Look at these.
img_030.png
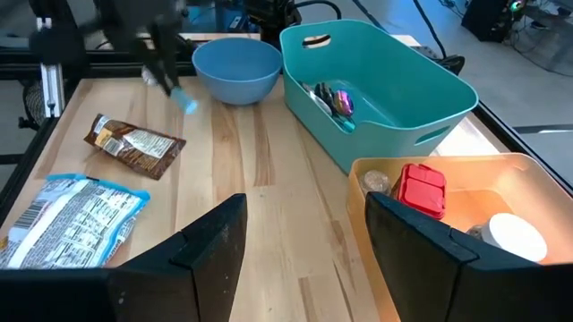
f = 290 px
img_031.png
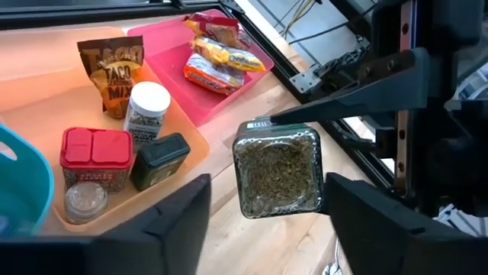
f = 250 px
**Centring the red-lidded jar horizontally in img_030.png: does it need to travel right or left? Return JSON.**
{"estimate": "left"}

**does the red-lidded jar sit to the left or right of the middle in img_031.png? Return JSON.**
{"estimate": "left"}

